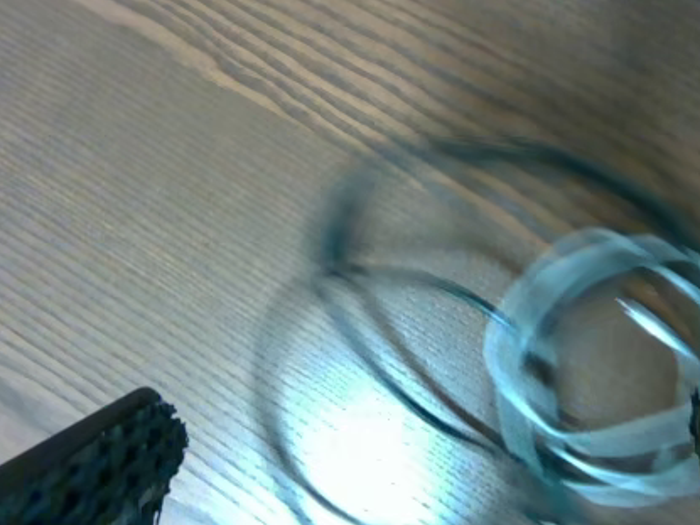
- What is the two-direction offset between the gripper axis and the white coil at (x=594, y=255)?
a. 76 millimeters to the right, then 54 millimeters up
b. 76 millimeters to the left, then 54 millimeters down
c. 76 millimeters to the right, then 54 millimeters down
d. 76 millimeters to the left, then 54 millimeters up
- c
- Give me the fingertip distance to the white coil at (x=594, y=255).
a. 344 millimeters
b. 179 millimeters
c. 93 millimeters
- b
